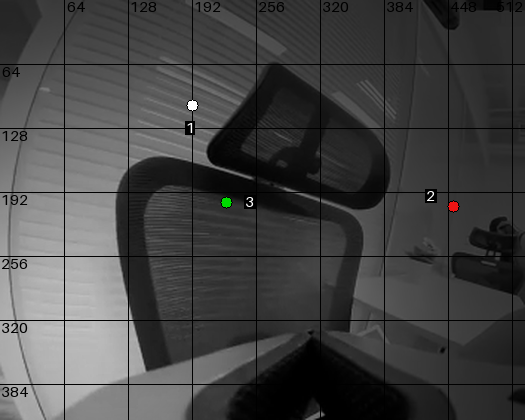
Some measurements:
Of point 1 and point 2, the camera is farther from point 2.
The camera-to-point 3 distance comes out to 0.37 m.
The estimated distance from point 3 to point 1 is 0.20 m.
